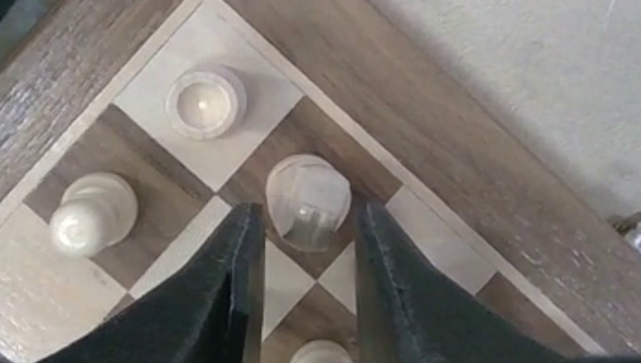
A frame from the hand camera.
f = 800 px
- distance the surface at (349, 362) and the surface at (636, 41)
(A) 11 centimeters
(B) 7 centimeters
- A
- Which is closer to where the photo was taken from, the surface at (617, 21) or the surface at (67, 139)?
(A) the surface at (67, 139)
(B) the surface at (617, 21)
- A
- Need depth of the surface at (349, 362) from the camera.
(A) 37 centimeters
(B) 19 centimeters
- B
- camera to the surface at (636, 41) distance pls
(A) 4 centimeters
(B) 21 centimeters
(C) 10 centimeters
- B
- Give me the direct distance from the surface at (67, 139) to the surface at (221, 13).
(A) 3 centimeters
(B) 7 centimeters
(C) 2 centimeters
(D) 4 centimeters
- D
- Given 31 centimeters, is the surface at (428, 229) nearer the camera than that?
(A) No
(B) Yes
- B
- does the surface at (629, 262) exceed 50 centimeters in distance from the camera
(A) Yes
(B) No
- B
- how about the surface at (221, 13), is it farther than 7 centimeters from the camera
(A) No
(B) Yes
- B
